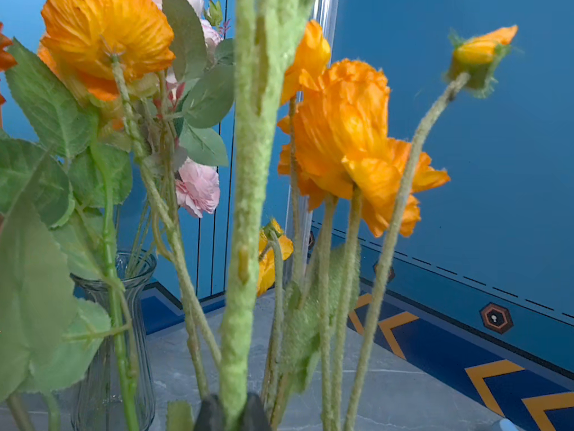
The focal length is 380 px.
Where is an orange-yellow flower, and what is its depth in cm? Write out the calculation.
Position in the image: (105, 21)
Edges: (54, 62), (153, 1)
Size in pixels = √((153 - 54)² + (62 - 1)²) = 116 px
Actual size ≈ 5.6 cm
Distance = focal length × actual size / size in pixels = 380 × 5.6 / 116 = 18.3 cm
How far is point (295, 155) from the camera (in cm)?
16.5
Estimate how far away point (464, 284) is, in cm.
64.9
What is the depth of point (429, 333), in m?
0.705
